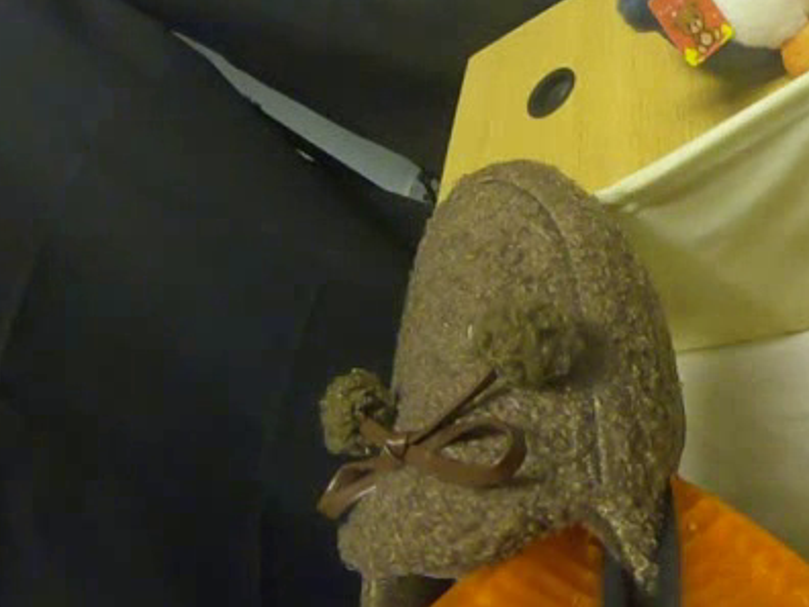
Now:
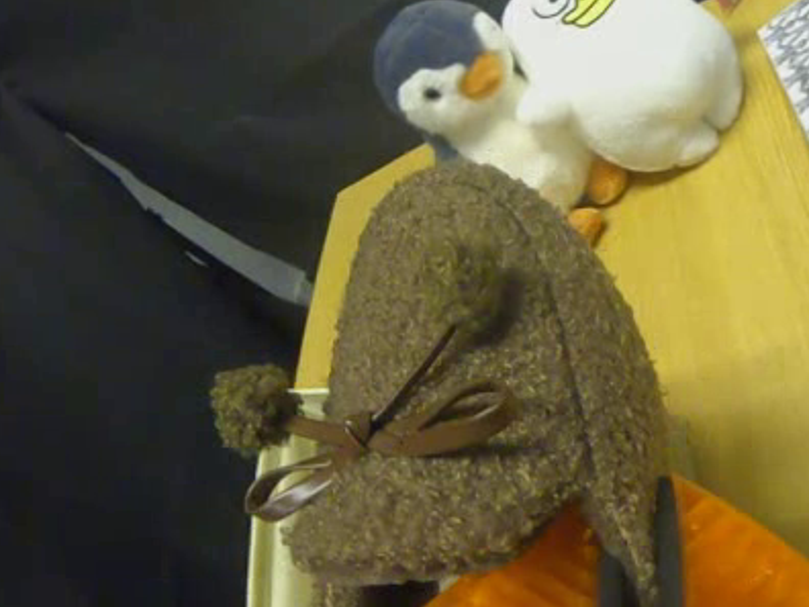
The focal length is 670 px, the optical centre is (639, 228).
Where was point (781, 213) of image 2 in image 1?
out of view
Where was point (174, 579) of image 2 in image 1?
[264, 524]
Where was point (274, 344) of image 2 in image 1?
[381, 260]
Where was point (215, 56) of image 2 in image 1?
out of view
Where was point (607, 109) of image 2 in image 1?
out of view
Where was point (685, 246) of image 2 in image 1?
out of view
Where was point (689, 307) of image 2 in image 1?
out of view
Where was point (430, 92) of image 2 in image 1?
out of view
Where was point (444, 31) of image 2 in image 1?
out of view
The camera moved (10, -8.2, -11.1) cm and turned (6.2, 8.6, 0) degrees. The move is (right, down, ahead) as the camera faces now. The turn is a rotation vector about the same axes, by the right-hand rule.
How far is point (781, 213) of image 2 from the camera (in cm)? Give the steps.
Match in image 1: out of view, so can't triangulate
Estimated depth ≈ 44.5 cm
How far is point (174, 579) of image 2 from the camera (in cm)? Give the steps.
Match in image 1: (264, 524)
Lens distortion: too large to triangulate
Estimated depth ≈ 65.2 cm
